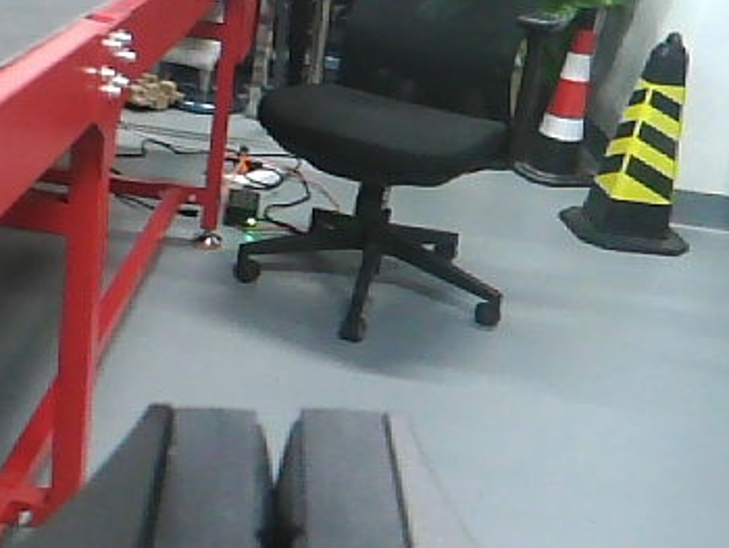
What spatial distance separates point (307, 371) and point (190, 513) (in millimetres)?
1972

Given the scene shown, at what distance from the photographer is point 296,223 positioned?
2.80 meters

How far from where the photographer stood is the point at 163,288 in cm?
232.3

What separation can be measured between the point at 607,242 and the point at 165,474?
3001mm

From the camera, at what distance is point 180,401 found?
187.5 centimetres

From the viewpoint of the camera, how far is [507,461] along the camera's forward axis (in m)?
1.87

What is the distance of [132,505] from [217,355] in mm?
1995

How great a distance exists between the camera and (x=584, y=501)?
1.80 m

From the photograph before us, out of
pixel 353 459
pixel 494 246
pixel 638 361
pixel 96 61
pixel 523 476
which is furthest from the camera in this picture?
pixel 494 246

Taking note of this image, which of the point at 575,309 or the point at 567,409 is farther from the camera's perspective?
the point at 575,309

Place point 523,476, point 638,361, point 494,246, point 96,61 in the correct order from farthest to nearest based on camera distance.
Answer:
point 494,246, point 638,361, point 523,476, point 96,61

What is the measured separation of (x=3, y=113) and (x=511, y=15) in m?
1.76

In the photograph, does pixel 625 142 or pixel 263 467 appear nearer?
pixel 263 467

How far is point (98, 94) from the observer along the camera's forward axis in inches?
39.93

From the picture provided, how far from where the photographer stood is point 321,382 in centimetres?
202.4

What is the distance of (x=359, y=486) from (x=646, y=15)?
11.725 feet

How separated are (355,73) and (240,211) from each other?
1.638 ft

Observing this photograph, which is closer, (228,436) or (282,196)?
(228,436)

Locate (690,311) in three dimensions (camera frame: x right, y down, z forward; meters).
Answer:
(0.805, 0.092, 2.668)

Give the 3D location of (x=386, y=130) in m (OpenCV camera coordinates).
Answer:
(0.047, -0.300, 2.153)

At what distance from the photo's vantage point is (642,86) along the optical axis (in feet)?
9.80

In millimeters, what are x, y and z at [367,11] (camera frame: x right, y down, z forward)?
(9, -631, 2480)

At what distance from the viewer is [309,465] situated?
0.349 ft
